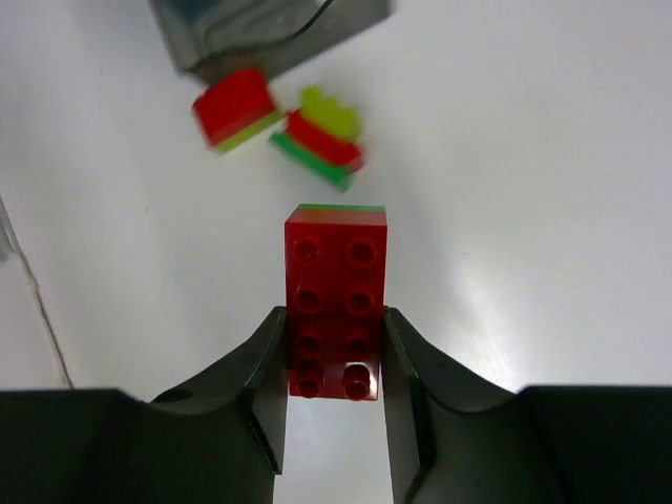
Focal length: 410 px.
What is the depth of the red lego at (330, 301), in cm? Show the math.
Real size ≈ 3.0 cm
Edges: (287, 300), (382, 304)
Apparent size = √((382 - 287)² + (304 - 300)²) = 95 px
Depth = focal length · real size / apparent size = 410 · 3.0 / 95 = 12.9 cm
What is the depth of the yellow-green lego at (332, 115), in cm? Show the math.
Real size ≈ 5.0 cm
Edges: (301, 96), (359, 132)
Apparent size = √((359 - 301)² + (132 - 96)²) = 68 px
Depth = focal length · real size / apparent size = 410 · 5.0 / 68 = 30.1 cm
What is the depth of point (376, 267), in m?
0.13
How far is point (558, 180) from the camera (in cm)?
29.4
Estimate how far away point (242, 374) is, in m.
0.09
